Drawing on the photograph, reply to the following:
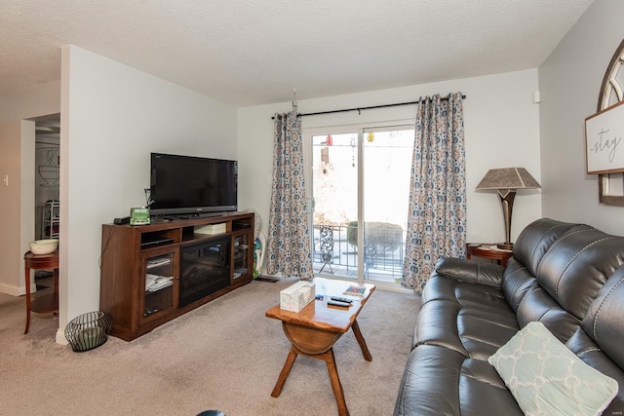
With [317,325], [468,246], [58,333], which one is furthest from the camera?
[468,246]

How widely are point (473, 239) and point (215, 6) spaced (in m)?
3.23

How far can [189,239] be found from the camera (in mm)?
2992

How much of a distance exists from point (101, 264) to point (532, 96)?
173 inches

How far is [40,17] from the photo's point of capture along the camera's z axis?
79.6 inches

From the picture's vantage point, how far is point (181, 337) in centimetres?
245

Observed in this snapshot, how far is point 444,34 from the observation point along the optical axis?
232 centimetres

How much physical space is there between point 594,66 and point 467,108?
1.32m

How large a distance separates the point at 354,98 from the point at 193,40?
2.04m

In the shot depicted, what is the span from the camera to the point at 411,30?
225 centimetres

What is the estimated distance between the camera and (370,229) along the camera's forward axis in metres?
3.84

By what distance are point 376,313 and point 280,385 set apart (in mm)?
1465

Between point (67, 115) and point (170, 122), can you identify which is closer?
point (67, 115)

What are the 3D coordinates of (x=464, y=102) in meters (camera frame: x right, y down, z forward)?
(1.68, -1.16, 3.24)

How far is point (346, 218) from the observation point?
3947 mm

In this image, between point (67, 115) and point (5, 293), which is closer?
point (67, 115)

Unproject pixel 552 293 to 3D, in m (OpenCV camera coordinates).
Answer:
(1.25, 0.45, 1.53)

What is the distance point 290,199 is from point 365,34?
223 cm

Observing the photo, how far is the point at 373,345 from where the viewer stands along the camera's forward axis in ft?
7.61

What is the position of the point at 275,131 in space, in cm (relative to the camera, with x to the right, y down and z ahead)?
(-51, -107, 408)

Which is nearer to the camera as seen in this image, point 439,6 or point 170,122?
point 439,6

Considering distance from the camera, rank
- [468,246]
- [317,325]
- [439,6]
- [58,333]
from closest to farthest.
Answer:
[317,325] < [439,6] < [58,333] < [468,246]

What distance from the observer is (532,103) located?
298 cm
